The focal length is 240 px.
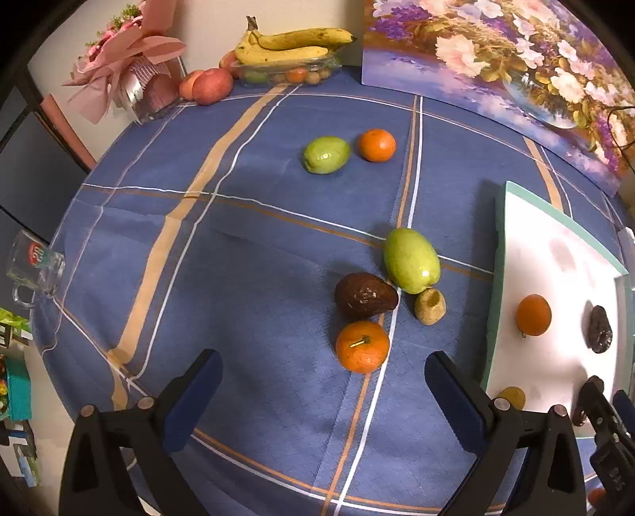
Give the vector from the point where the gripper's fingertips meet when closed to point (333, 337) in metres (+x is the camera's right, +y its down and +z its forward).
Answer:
(0.009, 0.008, 0.045)

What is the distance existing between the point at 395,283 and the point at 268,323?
10.3 cm

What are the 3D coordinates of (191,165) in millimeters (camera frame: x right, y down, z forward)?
(-167, -146, 256)

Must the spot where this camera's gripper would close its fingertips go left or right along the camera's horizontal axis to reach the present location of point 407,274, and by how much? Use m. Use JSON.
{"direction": "right", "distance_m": 0.060}

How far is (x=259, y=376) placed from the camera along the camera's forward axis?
168 mm

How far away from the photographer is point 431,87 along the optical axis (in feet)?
0.873

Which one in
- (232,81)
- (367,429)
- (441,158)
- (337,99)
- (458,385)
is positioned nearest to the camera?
(458,385)

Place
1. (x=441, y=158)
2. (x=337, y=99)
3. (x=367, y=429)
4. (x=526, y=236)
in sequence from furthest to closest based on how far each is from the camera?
1. (x=337, y=99)
2. (x=441, y=158)
3. (x=526, y=236)
4. (x=367, y=429)

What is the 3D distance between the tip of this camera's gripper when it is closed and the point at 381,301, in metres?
0.054

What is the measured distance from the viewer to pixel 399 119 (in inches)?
10.07

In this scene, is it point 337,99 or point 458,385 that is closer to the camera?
point 458,385

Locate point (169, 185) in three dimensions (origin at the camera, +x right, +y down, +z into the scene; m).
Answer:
(-0.192, -0.118, 0.248)

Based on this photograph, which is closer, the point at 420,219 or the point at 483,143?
the point at 420,219

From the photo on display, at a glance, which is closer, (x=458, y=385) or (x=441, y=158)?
(x=458, y=385)

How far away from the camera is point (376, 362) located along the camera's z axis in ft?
0.477

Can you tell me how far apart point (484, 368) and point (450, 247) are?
0.351 ft

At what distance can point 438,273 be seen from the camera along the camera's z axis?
16.0 centimetres

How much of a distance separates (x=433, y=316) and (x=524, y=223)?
17.2 cm

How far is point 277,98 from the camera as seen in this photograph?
0.296 m

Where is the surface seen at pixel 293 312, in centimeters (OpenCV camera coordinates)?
(-2.1, 2.6, 18.4)

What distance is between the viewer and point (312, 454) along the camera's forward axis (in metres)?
0.144

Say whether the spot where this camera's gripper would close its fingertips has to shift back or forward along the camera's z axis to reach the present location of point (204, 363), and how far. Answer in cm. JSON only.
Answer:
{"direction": "back", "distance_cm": 4.4}

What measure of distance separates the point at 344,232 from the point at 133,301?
225 millimetres

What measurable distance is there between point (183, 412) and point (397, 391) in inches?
5.62

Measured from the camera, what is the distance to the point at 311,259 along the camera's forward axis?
0.198 m

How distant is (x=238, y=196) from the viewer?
0.748 ft

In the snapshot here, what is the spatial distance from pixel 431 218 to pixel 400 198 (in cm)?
3.4
